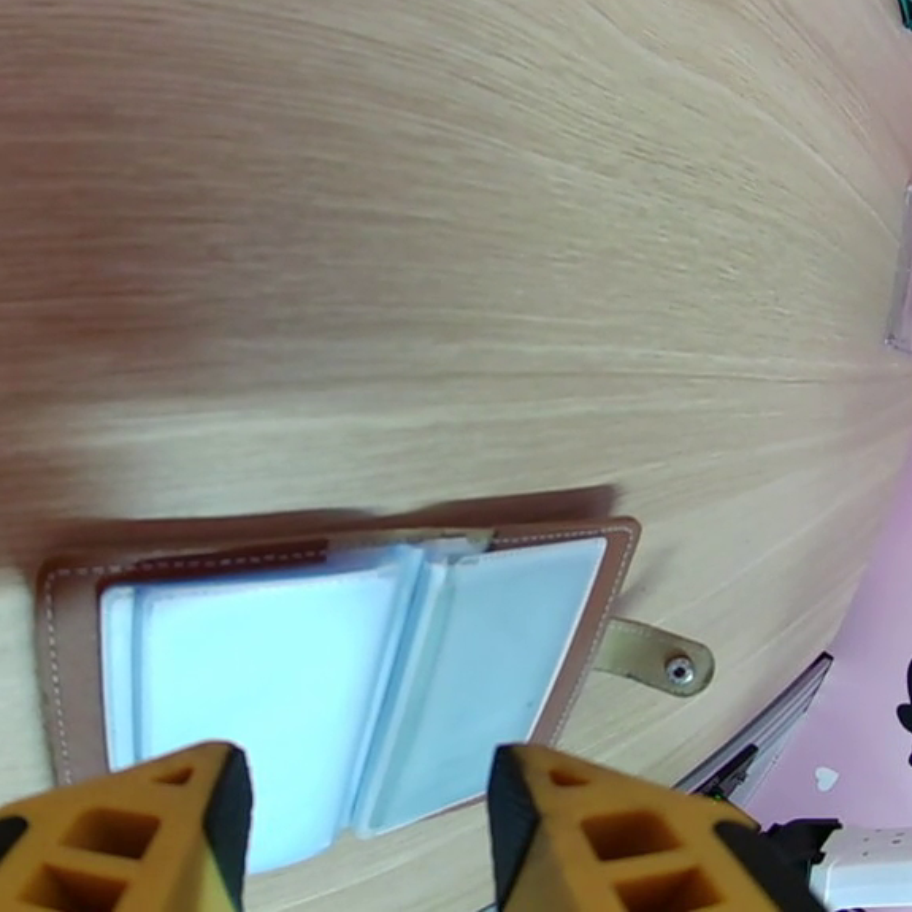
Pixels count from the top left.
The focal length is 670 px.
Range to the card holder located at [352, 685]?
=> approx. 14.1 centimetres
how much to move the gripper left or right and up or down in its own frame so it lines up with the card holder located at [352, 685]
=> 0.4 centimetres to the left and 2.8 centimetres down
